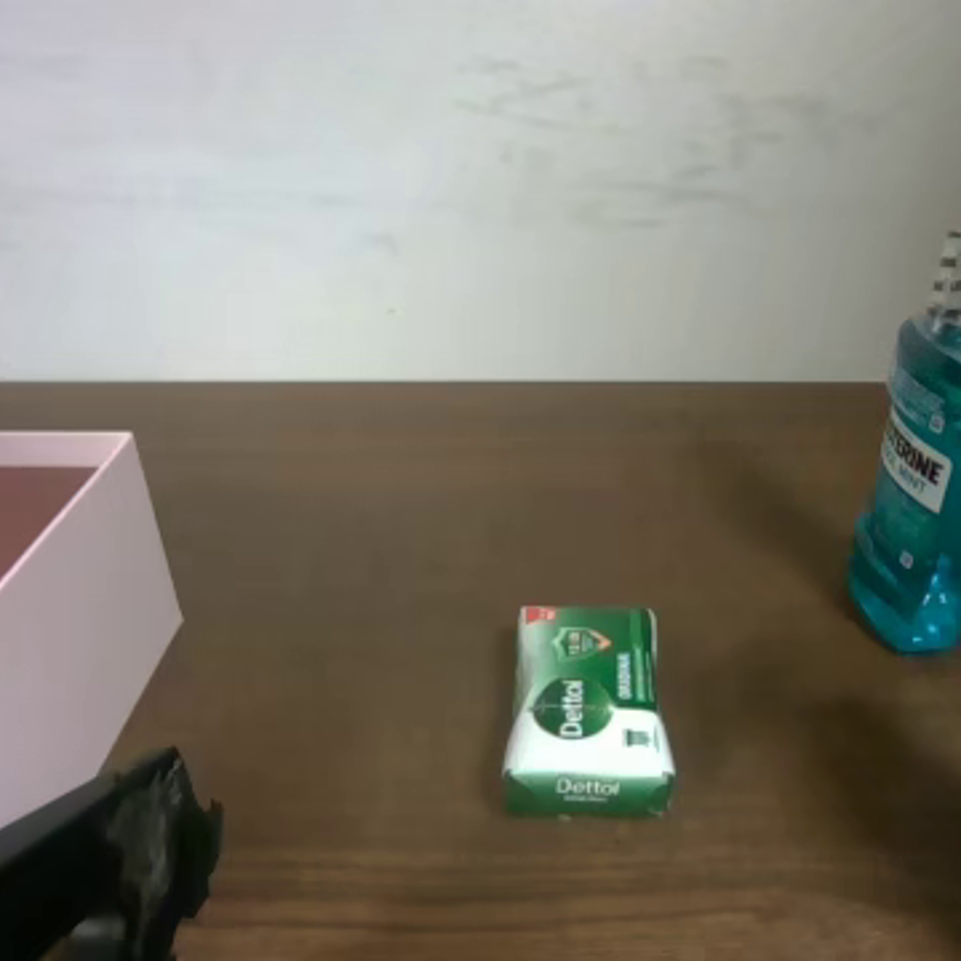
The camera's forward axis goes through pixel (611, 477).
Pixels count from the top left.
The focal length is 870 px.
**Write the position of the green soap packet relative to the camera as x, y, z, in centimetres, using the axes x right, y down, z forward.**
[-0.8, 9.5, 28.5]

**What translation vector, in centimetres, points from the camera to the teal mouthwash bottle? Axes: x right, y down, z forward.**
[13.2, -3.6, 32.8]

